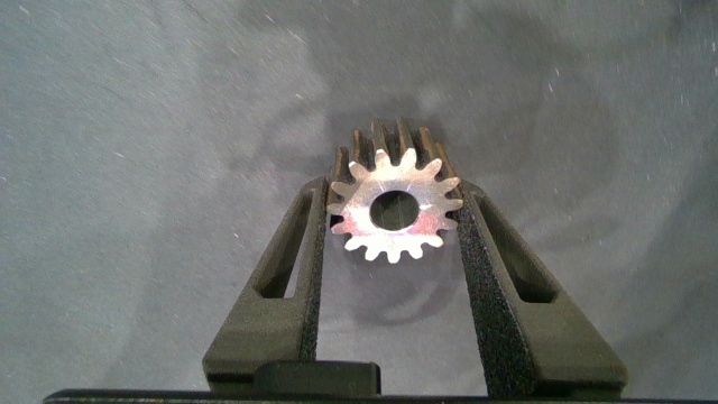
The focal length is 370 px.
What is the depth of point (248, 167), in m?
0.13
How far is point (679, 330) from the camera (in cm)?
18.5
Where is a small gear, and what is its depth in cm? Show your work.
Position in the image: (393, 205)
Opposite edges: (332, 181), (463, 201)
Size in the image = sqrt((463 - 332)^2 + (201 - 181)^2) = 133 px
Real size: about 4.0 cm
Depth = focal length * real size / size in the image = 370 * 4.0 / 133 = 11.1 cm
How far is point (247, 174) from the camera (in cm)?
13.0
